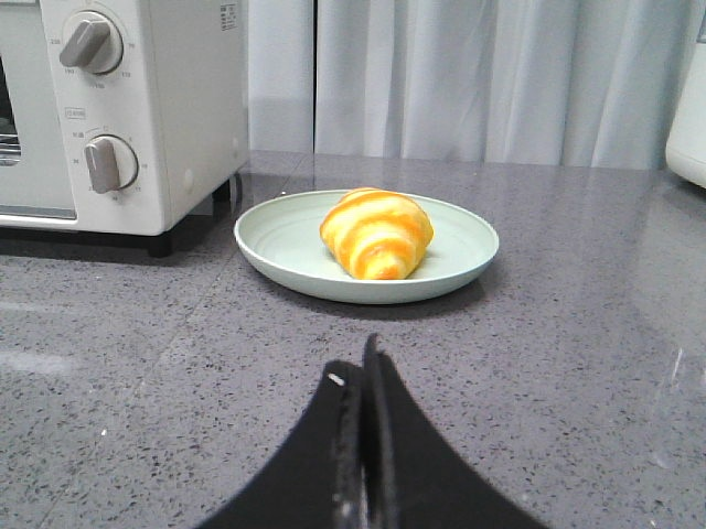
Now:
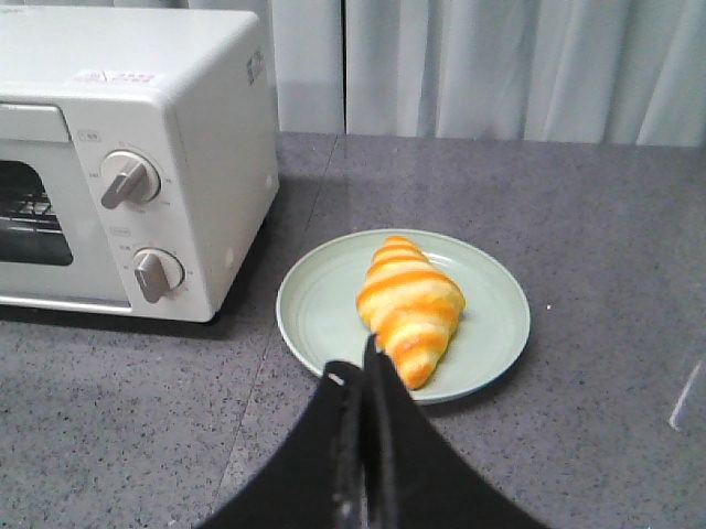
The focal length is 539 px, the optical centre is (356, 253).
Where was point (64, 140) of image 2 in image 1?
[31, 2]
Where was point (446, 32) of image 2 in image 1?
[410, 52]
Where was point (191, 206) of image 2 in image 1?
[153, 88]
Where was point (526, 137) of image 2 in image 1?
[488, 159]
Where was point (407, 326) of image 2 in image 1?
[372, 235]
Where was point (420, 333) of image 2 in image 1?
[386, 239]
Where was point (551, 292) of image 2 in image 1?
[518, 245]
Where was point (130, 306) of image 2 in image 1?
[76, 218]
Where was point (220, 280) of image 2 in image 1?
[176, 197]
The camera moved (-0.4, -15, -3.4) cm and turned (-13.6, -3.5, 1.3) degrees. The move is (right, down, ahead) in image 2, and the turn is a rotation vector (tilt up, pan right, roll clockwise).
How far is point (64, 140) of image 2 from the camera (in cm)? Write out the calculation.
Same point in image 1: (31, 2)
Lens distortion: small
Corrected for the turn = (31, 2) rotated by (13.6, 3.5, -1.3) degrees = (22, -154)
Shift in y = -154 - 140 = -294 px
Pixels from centre = -154 - 253 = -407 px
Depth = (focal length * move down - pixels from centre * move ahead) / shift = (539 * (-15) - (-407) * (-3.4)) / (-294) = (-8085 - 1383.8) / (-294) = -9468.8 / (-294) = 32.2 cm
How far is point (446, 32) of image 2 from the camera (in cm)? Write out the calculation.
Same point in image 1: (410, 52)
Lens distortion: small
Corrected for the turn = (410, 52) rotated by (13.6, 3.5, -1.3) degrees = (446, -116)
Shift in y = -116 - 32 = -148 px
Pixels from centre = -116 - 253 = -369 px
Depth = (focal length * move down - pixels from centre * move ahead) / shift = (539 * (-15) - (-369) * (-3.4)) / (-148) = (-8085 - 1254.6) / (-148) = -9339.6 / (-148) = 63.1 cm
